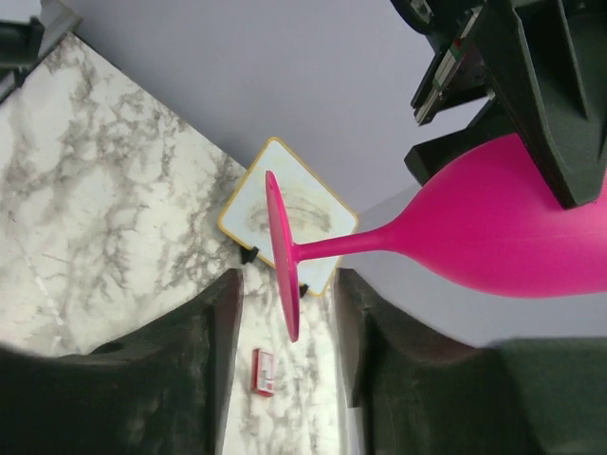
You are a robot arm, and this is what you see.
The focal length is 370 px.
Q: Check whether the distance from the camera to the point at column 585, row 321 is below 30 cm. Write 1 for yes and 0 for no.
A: 0
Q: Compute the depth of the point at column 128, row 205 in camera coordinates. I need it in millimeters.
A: about 563 mm
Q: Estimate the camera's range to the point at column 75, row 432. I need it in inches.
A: about 1.8 in
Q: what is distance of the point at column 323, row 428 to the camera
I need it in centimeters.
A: about 68.2 cm
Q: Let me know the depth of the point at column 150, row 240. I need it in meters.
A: about 0.566 m
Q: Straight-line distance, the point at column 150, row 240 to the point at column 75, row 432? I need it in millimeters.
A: about 559 mm
